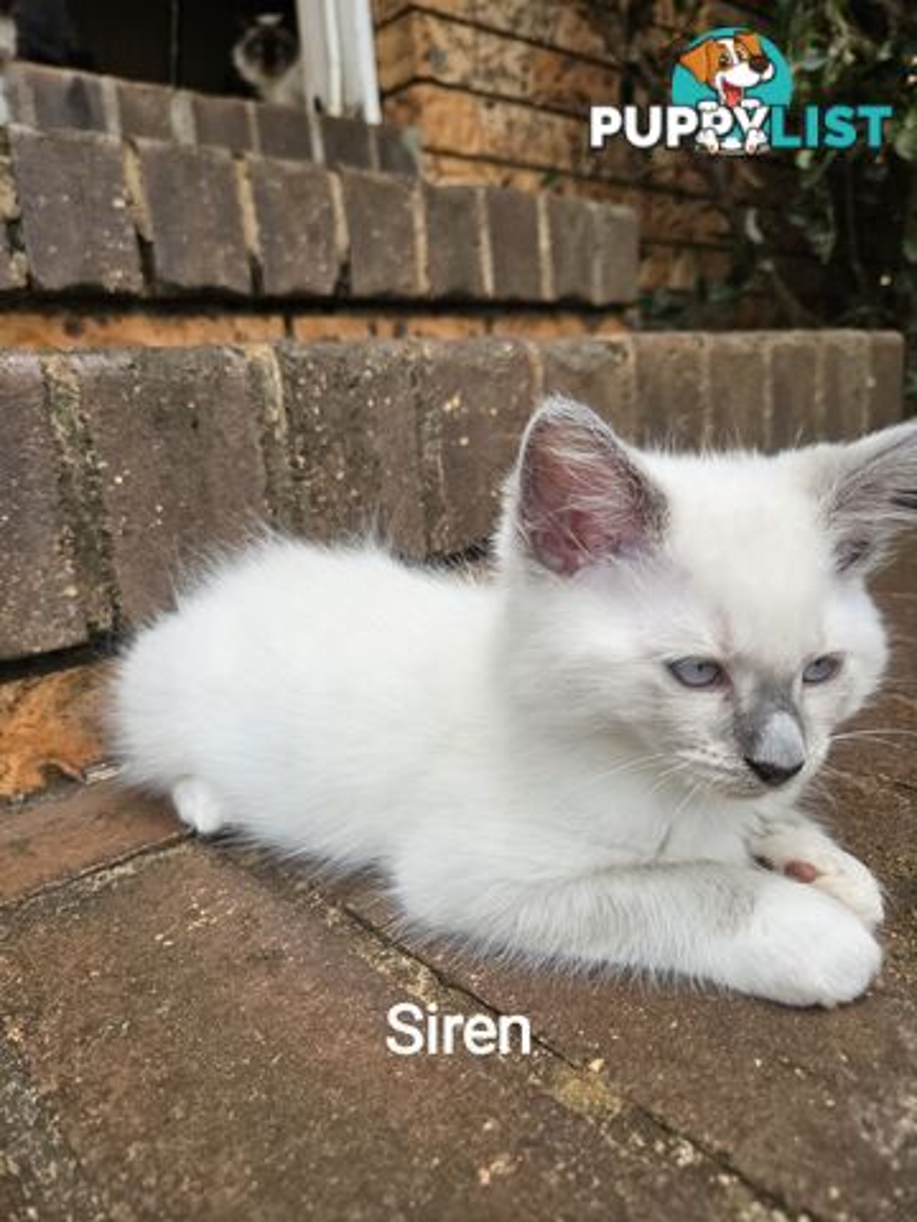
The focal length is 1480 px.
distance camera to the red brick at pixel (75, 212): 98.7 cm
